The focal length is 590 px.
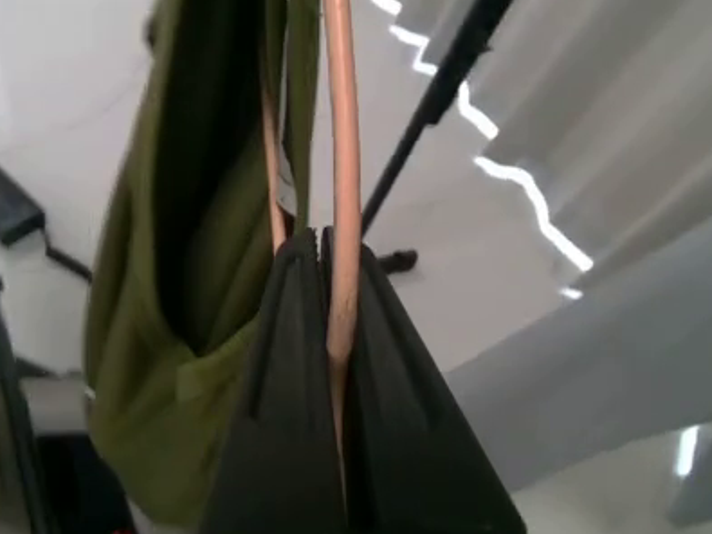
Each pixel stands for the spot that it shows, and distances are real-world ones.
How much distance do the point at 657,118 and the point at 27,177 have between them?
1.271 metres

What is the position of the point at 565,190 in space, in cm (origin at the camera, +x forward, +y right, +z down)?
(147.5, 49.4, -18.4)

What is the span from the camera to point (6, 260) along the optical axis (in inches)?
38.86

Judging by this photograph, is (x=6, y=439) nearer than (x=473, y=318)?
Yes

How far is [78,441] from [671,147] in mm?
1196

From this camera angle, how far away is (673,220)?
123.8cm

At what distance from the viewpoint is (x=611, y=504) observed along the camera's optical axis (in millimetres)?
1144

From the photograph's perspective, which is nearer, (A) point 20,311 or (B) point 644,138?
(A) point 20,311

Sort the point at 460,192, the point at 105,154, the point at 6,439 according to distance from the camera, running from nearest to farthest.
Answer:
the point at 6,439 < the point at 105,154 < the point at 460,192

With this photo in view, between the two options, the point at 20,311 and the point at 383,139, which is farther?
the point at 383,139

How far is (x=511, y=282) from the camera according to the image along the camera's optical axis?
137.6cm

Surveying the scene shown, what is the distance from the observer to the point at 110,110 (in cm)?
124.6

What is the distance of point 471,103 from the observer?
1651 millimetres

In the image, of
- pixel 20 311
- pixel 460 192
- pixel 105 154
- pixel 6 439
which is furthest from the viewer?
pixel 460 192

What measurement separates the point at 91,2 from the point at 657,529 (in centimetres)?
171.4

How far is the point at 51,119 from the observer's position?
46.51 inches

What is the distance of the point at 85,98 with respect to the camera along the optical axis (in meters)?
1.242

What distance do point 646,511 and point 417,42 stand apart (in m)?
1.292

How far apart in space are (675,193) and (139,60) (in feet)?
3.983

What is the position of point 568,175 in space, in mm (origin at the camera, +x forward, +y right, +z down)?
(1472, 501, -219)

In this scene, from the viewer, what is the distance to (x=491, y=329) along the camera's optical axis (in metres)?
1.288

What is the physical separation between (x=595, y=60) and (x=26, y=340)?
4.214 ft

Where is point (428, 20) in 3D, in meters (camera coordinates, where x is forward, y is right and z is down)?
(1.676, 0.198, -0.695)
